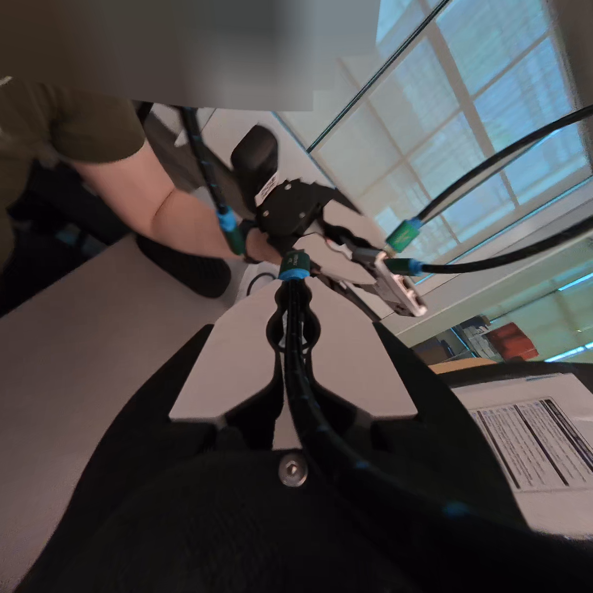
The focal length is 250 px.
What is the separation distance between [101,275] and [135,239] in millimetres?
105

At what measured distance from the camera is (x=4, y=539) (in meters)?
0.20

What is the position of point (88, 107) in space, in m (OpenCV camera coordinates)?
(-0.241, -0.219, 0.288)

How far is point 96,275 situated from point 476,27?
3283 mm

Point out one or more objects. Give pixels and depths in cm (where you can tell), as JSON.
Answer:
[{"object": "switch", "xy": [399, 285], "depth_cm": 23.6}, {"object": "black HDMI cable", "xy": [296, 337]}, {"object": "printed sheet", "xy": [529, 449], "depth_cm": 38.7}, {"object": "white tabletop", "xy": [96, 353], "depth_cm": 30.8}]

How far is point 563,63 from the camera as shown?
2.14 meters

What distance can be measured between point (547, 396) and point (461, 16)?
10.024 feet

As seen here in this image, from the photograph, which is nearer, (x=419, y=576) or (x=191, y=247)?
(x=419, y=576)

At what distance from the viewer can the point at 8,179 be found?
0.925ft

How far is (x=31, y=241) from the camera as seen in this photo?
0.42 meters

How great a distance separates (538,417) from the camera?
16.13 inches

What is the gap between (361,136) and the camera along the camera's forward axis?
100.01 inches

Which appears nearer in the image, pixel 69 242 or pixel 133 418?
pixel 133 418

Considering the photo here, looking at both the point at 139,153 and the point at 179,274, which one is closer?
the point at 139,153

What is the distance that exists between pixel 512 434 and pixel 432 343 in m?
3.68

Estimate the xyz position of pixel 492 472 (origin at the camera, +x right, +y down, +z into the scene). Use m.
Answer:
(0.042, 0.038, 0.053)

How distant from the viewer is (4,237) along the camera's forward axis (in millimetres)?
338

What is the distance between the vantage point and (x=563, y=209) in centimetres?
277.4
